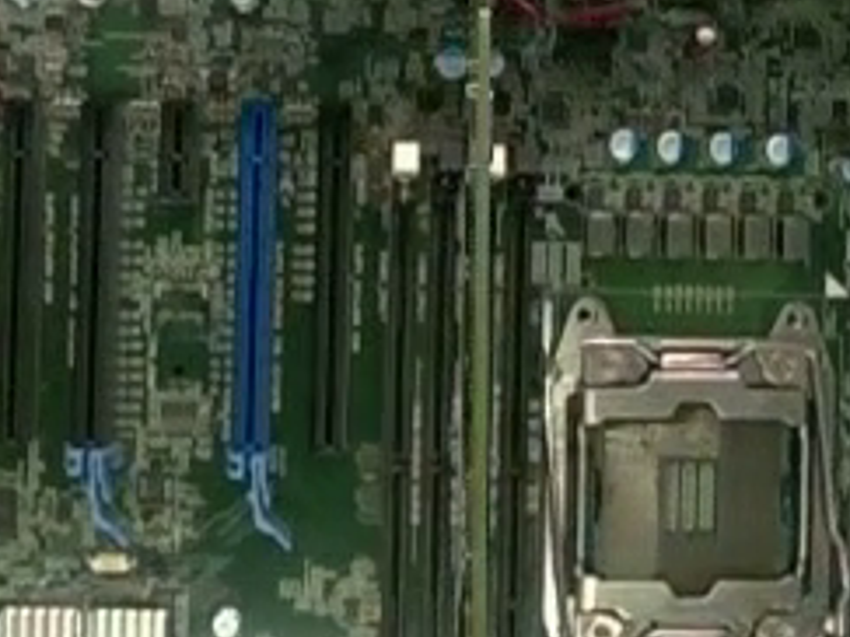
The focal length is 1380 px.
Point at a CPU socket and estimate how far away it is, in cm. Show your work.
Location: (694, 498)
Edge pixels: (550, 495), (830, 495)
Size in pixels = 830 - 550 = 280 px
Actual size ~ 7.5 cm
Distance = focal length * actual size / size in pixels = 1380 * 7.5 / 280 = 37.0 cm
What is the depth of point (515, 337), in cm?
36.3
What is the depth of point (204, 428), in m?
0.363
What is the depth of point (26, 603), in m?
0.360
